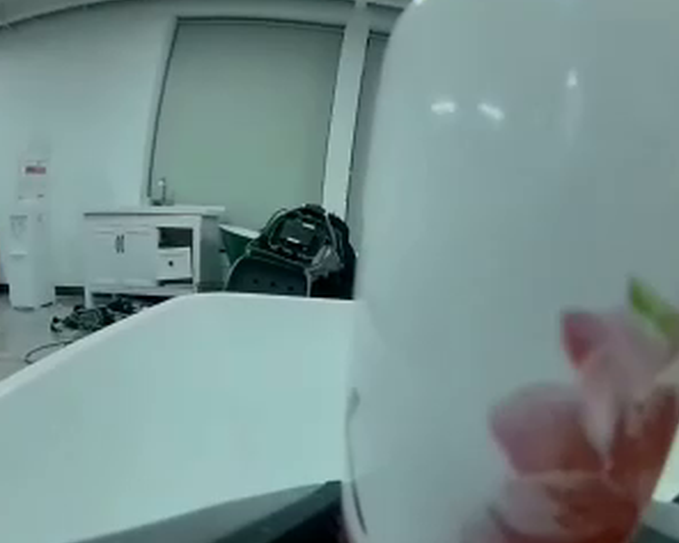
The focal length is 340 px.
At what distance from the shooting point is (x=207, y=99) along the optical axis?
124.92 inches

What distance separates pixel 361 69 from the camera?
3.053m

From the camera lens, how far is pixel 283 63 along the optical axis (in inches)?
123.70

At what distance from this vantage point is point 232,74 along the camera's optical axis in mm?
3150

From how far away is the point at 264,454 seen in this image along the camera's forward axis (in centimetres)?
66.6

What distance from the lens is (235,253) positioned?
2.537 meters

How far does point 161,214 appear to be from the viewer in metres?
2.705

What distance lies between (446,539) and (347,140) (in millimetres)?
3269

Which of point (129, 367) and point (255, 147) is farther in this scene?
point (255, 147)

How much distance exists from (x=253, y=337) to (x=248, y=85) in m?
3.117

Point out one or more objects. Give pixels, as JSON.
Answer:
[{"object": "white bottle", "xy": [542, 301]}]

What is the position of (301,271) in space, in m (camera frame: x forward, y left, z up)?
(1.425, 0.151, 0.001)

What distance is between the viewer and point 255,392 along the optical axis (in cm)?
70.8

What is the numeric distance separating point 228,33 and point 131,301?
8.263 ft

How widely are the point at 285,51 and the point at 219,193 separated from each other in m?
1.442

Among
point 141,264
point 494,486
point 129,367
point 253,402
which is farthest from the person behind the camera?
point 141,264

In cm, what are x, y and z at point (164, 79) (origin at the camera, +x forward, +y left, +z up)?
(313.6, 171.7, 179.1)

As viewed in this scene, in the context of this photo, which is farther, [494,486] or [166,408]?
[166,408]
